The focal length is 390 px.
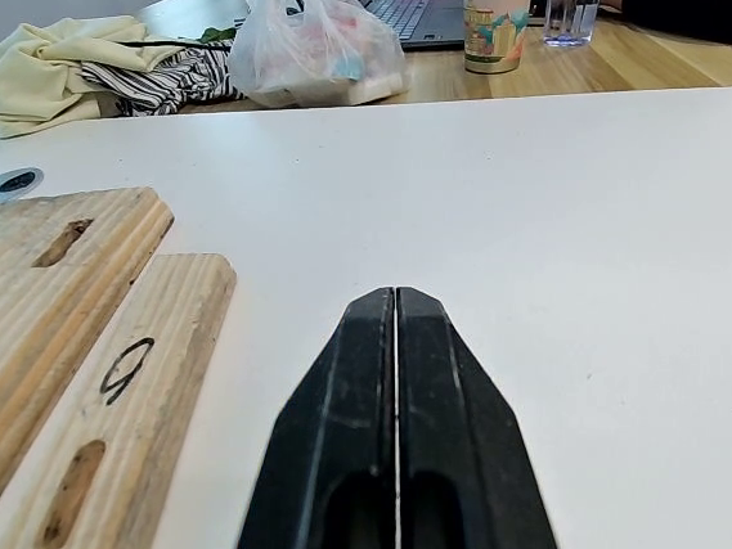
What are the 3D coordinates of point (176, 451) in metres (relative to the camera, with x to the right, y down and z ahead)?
(-0.065, 0.061, 0.138)

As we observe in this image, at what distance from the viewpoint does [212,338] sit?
0.17 meters

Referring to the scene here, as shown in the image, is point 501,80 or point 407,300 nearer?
point 407,300

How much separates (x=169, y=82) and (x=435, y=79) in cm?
28.6

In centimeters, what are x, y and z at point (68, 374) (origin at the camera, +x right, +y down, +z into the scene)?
(-11.9, 4.0, 16.3)

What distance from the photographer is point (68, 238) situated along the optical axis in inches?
7.90

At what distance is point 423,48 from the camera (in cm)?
50.9

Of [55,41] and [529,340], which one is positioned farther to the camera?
[55,41]

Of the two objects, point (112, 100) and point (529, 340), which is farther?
point (112, 100)

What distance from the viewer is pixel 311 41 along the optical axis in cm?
37.2

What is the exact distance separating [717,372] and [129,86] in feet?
1.70

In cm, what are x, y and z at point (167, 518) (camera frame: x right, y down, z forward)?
(-6.2, 7.7, 12.4)

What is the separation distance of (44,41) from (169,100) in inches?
4.65

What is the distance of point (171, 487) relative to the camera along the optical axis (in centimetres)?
13.1

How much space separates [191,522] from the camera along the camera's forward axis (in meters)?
0.12

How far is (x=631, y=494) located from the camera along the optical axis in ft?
0.36

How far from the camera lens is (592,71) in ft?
1.28

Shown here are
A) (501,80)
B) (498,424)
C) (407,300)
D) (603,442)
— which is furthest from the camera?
(501,80)

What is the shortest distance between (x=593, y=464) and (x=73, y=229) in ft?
0.82

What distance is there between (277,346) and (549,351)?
113 mm

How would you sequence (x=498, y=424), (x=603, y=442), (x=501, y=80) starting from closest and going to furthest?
(x=498, y=424) < (x=603, y=442) < (x=501, y=80)

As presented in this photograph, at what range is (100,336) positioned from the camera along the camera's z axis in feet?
0.55

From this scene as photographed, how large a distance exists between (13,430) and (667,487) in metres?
0.22
